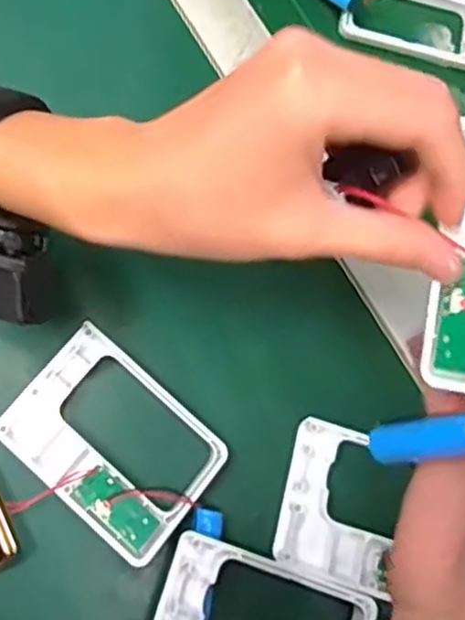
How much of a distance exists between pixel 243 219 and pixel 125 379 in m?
0.160

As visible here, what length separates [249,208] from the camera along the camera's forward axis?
240mm

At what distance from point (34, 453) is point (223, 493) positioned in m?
0.092

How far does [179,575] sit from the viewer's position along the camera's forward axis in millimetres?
346

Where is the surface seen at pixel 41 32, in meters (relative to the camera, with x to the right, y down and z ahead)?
(-0.121, -0.176, 0.435)

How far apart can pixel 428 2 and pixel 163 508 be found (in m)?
0.335

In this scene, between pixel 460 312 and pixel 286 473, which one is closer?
pixel 460 312

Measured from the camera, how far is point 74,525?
14.28 inches

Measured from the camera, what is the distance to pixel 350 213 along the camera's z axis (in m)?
0.241

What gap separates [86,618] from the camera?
356 millimetres

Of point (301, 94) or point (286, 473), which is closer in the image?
point (301, 94)

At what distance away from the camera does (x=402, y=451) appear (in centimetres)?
29.6

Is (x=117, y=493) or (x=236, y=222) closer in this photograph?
(x=236, y=222)

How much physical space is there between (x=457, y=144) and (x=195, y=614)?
23.1cm

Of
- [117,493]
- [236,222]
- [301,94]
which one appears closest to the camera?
[301,94]

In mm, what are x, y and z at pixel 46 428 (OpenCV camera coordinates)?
(-89, 55, 354)

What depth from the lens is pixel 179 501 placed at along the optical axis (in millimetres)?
359

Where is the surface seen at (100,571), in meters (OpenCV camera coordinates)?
(-0.062, 0.118, 0.360)

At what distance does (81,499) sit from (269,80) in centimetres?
22.0

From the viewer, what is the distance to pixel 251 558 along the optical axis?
349 millimetres

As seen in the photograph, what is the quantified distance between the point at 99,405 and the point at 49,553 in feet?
0.228

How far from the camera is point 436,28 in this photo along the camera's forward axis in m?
0.452

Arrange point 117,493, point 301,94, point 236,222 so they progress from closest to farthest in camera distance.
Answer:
point 301,94
point 236,222
point 117,493
